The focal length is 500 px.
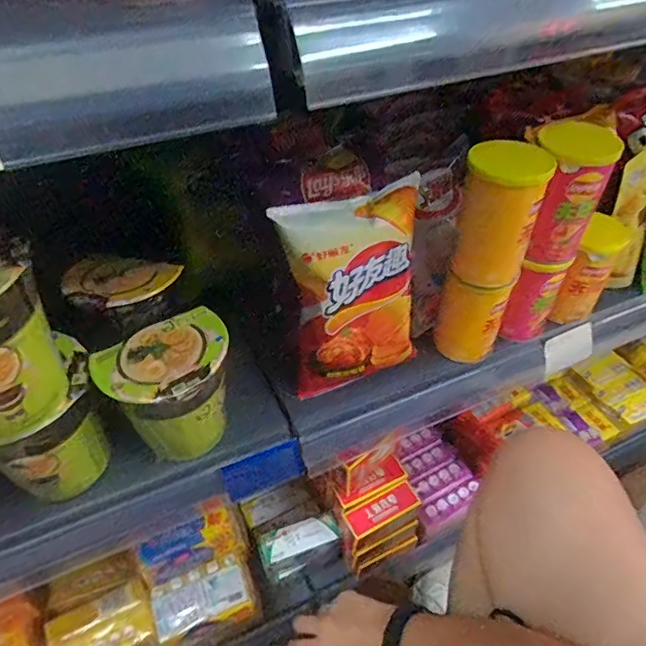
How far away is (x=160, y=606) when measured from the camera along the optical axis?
56.8 cm

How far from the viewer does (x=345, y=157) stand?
477mm

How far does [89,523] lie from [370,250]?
1.147ft

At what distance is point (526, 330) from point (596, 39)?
1.027 feet

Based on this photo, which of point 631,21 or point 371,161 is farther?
point 371,161

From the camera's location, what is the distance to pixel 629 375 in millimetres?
900

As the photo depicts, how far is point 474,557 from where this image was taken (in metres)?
0.508

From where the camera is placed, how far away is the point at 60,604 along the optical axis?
1.850 feet

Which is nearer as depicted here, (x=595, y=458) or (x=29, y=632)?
(x=595, y=458)

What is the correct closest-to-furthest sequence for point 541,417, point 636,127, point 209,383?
1. point 209,383
2. point 636,127
3. point 541,417

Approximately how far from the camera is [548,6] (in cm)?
55.8

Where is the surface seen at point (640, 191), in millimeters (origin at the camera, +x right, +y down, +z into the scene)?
(359, -149, 569)

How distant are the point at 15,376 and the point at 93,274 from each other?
0.163m

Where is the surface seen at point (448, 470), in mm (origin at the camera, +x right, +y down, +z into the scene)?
(189, 221, 755)

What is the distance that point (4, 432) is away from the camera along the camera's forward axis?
33.9 cm

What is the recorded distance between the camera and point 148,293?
0.447 m

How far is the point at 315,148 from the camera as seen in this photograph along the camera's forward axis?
46.6 cm

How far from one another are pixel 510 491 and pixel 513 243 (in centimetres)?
24.3

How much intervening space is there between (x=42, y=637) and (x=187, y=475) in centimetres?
28.0

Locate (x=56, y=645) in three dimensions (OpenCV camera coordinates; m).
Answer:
(-0.290, 0.351, 0.548)

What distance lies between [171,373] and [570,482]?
37.6cm

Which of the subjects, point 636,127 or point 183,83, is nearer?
point 183,83

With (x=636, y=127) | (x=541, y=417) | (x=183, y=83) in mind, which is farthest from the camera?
(x=541, y=417)
